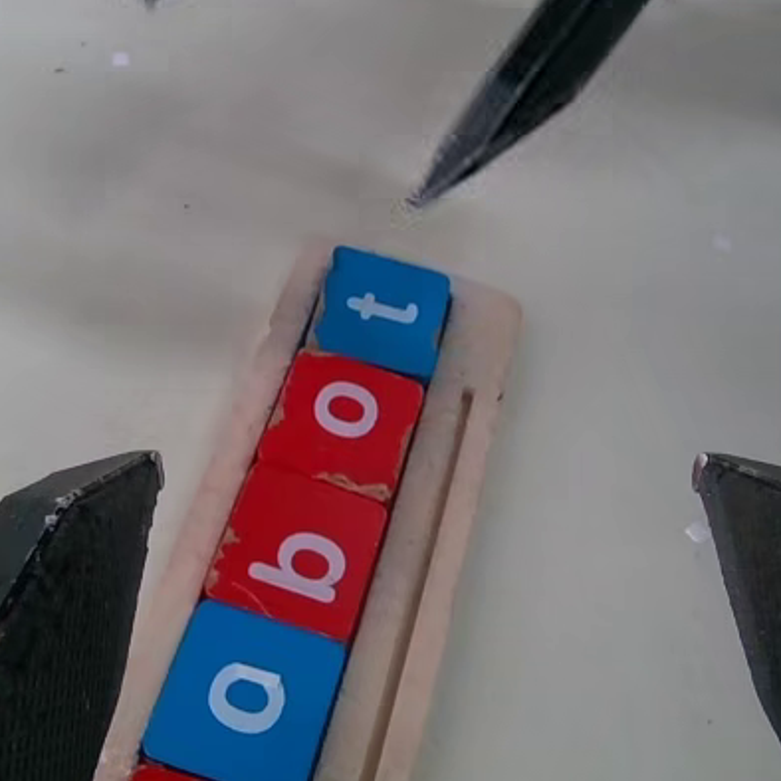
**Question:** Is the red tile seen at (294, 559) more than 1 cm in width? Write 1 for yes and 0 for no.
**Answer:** 1

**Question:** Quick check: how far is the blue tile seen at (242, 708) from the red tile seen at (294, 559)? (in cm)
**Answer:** around 3.2 cm

